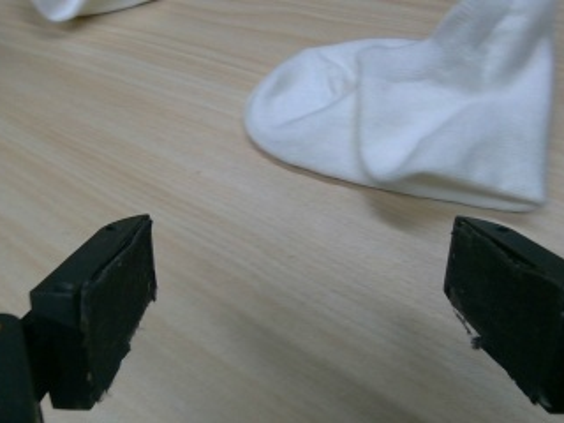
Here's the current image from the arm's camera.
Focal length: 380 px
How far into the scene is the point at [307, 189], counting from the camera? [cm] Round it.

around 15 cm

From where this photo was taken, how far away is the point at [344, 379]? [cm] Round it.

around 11 cm

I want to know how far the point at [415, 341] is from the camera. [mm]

around 118 mm

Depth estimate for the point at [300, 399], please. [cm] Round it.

around 11 cm

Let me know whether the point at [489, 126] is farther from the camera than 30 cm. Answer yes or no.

no

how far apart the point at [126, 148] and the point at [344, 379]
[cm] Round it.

around 13 cm

